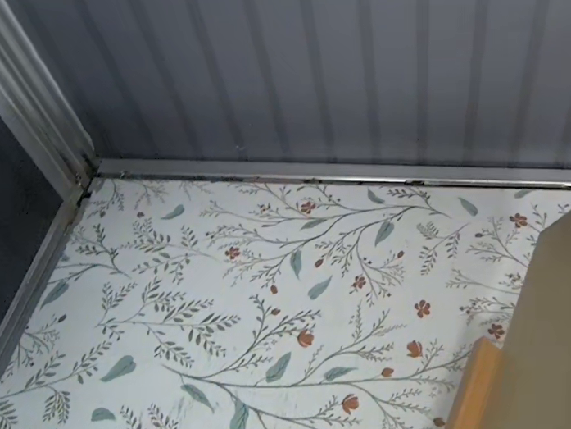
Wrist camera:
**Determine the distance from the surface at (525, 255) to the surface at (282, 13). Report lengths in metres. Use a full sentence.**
The Euclidean distance from the surface at (525, 255) to the surface at (282, 13) measures 0.338 m.

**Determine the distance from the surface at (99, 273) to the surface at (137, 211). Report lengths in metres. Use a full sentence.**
The Euclidean distance from the surface at (99, 273) to the surface at (137, 211) measures 0.077 m.

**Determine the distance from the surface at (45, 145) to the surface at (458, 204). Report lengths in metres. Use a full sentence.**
The Euclidean distance from the surface at (45, 145) to the surface at (458, 204) measures 0.484 m.

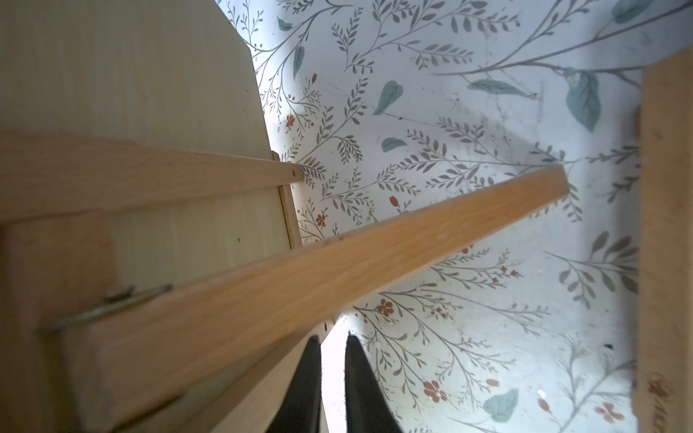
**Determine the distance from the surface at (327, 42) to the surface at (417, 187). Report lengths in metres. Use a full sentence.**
The Euclidean distance from the surface at (327, 42) to the surface at (417, 187) measures 0.162 m.

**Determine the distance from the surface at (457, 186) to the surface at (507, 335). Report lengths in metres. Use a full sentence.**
The Euclidean distance from the surface at (457, 186) to the surface at (507, 335) measures 0.110 m.

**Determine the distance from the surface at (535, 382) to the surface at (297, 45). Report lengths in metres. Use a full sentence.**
The Euclidean distance from the surface at (535, 382) to the surface at (297, 45) measures 0.349 m.

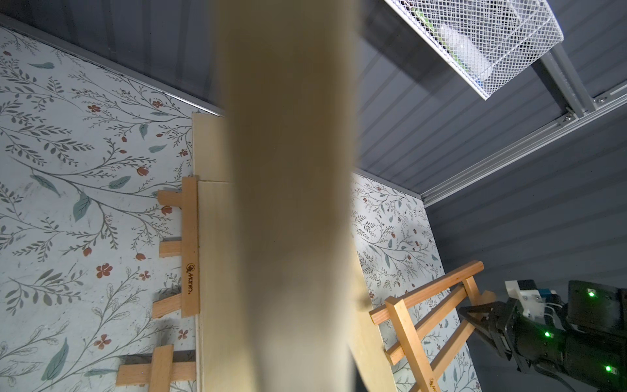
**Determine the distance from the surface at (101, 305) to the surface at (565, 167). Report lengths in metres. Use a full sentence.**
The Euclidean distance from the surface at (101, 305) to the surface at (565, 167) measures 0.973 m.

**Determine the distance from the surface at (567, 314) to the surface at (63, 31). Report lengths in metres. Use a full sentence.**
The Euclidean distance from the surface at (567, 314) to the surface at (63, 31) measures 0.940 m.

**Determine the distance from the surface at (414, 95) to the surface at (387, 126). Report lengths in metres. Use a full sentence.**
The Euclidean distance from the surface at (414, 95) to the surface at (387, 126) measures 0.095 m.

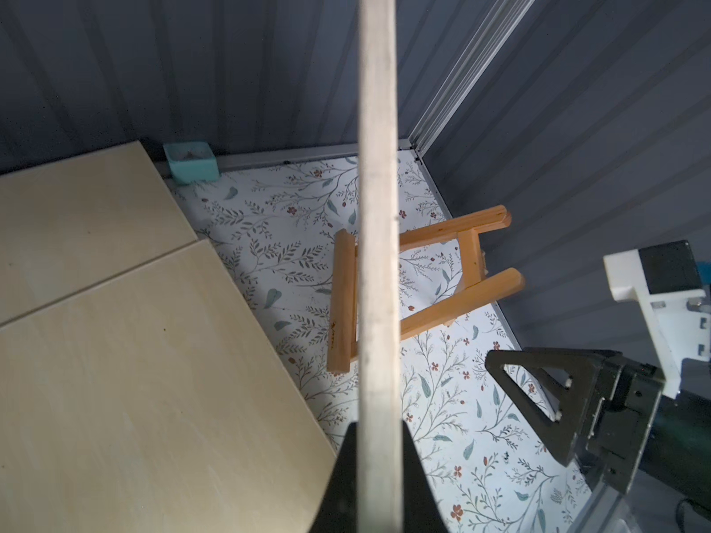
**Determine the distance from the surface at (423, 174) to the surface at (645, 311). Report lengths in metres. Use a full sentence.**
The Euclidean distance from the surface at (423, 174) to the surface at (645, 311) measures 0.510 m.

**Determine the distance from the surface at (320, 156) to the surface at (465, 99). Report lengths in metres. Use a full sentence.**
The Euclidean distance from the surface at (320, 156) to the surface at (465, 99) measures 0.305 m.

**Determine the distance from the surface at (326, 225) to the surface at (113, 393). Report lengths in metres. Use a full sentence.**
The Euclidean distance from the surface at (326, 225) to the surface at (113, 393) measures 0.327 m.

